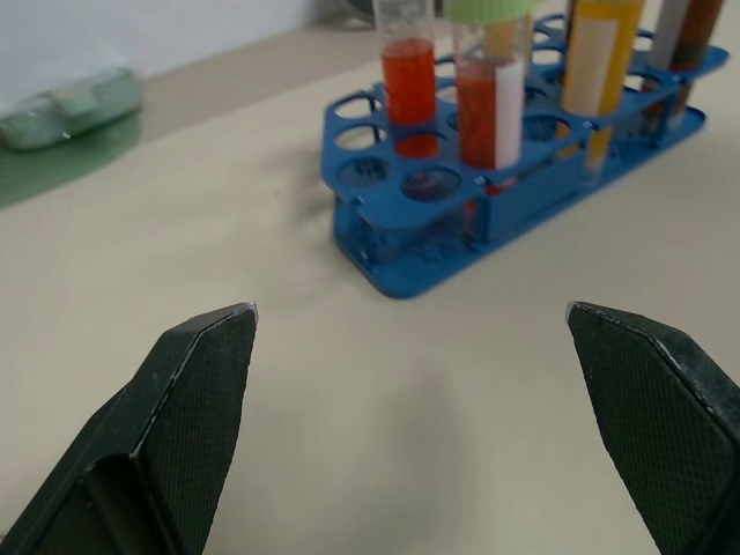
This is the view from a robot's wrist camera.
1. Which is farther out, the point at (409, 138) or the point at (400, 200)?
point at (409, 138)
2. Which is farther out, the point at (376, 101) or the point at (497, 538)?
point at (376, 101)
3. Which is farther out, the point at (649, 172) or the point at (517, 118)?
point at (649, 172)
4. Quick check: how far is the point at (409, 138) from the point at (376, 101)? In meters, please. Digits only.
0.069
